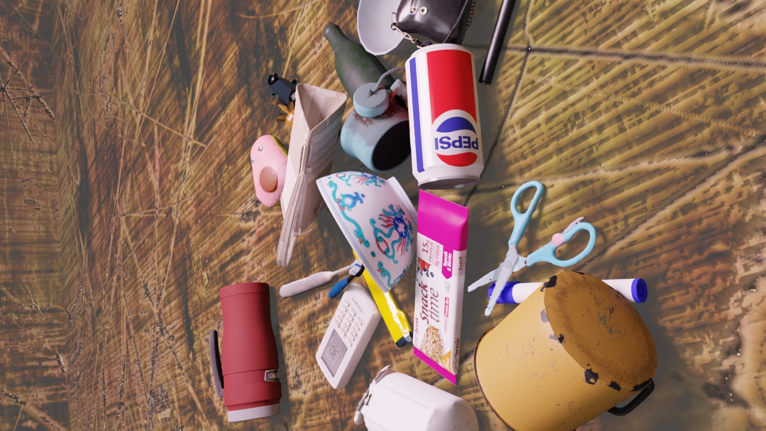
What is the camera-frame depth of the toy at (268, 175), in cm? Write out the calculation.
Opposite edges: (268, 134), (268, 206)
True size across the view ≈ 11.1 cm
Apparent size = 206 − 134 = 72 px
Focal length ≈ 550 px
Depth = focal length × true size ÷ apparent size = 550 × 11.1 ÷ 72 = 84.8 cm
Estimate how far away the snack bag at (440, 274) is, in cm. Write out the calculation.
Opposite edges: (444, 198), (438, 373)
True size across the view ≈ 17.8 cm
Apparent size = √((444 − 438)² + (373 − 198)²) = 175 px
Depth = focal length × true size ÷ apparent size = 550 × 17.8 ÷ 175 = 55.9 cm
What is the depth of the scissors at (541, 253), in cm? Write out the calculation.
Opposite edges: (539, 181), (485, 315)
True size across the view ≈ 13.1 cm
Apparent size = √((539 − 485)² + (315 − 181)²) = 144 px
Depth = focal length × true size ÷ apparent size = 550 × 13.1 ÷ 144 = 50.0 cm
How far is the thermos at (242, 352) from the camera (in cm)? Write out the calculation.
Opposite edges: (232, 284), (250, 420)
True size across the view ≈ 21.2 cm
Apparent size = √((250 − 232)² + (420 − 284)²) = 137 px
Depth = focal length × true size ÷ apparent size = 550 × 21.2 ÷ 137 = 85.1 cm
